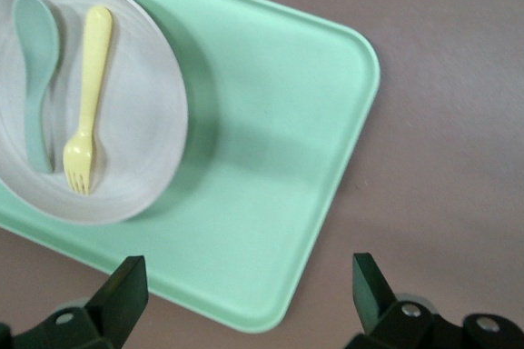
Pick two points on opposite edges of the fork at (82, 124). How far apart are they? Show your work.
Actual span ≈ 15.9 cm
Edges: (73, 190), (100, 5)
Span in the image = √((100 − 73)² + (190 − 5)²) = 187 px
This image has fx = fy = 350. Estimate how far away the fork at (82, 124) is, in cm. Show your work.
Depth = focal length × actual span ÷ span in the image = 350 × 15.9 ÷ 187 = 29.8 cm
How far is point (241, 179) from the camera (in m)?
0.284
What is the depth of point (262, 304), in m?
0.305
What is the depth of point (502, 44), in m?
0.234
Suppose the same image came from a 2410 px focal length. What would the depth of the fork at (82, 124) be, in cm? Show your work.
Depth = focal length × actual span ÷ span in the image = 2410 × 15.9 ÷ 187 = 204.9 cm
